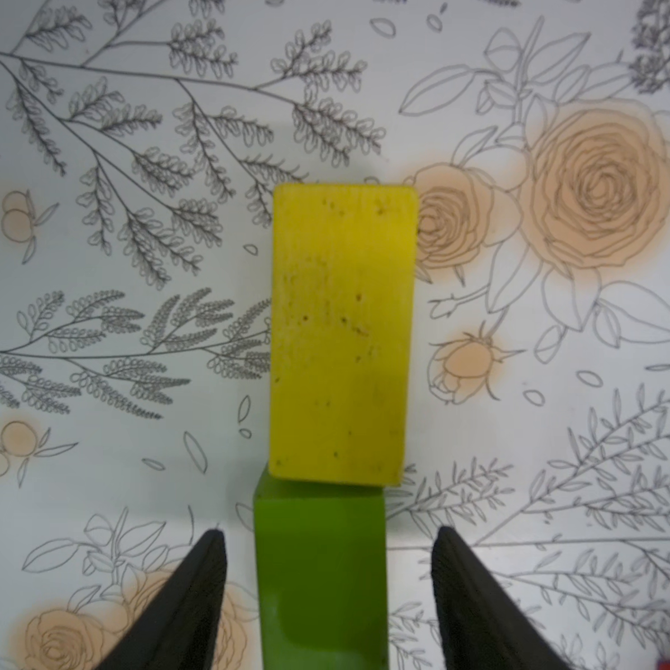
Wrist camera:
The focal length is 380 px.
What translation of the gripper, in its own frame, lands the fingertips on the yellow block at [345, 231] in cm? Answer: right: 0.4, up: 7.1 and forward: 1.4
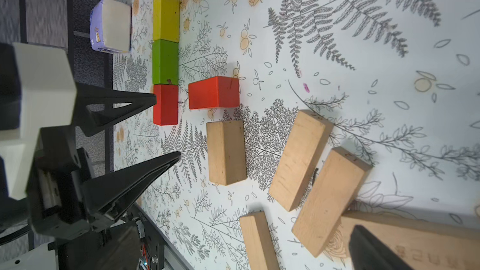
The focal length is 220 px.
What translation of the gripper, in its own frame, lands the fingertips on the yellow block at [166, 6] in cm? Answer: left: 11.2, up: 7.9 and forward: 28.4
